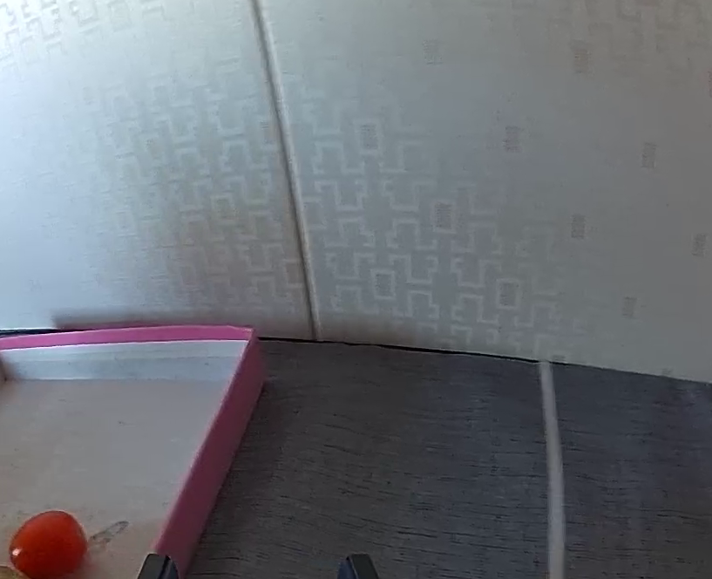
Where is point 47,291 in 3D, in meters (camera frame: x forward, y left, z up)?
(0.321, 0.207, 0.007)

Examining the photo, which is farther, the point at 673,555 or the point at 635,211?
the point at 635,211

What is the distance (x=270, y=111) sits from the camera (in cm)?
24.0

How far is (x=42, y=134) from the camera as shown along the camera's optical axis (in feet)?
0.866

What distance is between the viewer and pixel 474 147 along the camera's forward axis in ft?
0.749

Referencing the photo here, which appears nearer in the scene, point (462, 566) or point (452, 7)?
point (462, 566)

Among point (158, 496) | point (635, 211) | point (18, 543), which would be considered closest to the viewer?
point (18, 543)

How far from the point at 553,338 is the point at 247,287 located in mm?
164

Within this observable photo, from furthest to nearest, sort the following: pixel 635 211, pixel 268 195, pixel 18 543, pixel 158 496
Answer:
pixel 268 195 > pixel 635 211 > pixel 158 496 > pixel 18 543

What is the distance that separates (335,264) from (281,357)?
5.7 centimetres

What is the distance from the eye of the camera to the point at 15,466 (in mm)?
218

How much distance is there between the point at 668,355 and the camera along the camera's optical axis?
0.245 m

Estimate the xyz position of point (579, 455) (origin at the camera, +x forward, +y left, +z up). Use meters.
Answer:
(0.208, -0.098, -0.064)

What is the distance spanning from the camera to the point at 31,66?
0.799 ft

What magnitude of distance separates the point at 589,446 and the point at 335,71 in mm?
194

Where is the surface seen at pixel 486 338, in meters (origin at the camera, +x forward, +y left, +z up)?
(0.271, -0.068, -0.023)

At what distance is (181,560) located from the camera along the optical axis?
161mm

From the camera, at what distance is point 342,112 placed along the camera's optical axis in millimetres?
234

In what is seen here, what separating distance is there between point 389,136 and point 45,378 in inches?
9.45

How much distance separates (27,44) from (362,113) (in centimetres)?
18.8

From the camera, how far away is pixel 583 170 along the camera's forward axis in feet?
0.721

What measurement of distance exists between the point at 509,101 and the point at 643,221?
80 millimetres

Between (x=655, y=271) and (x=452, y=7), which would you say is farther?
(x=655, y=271)
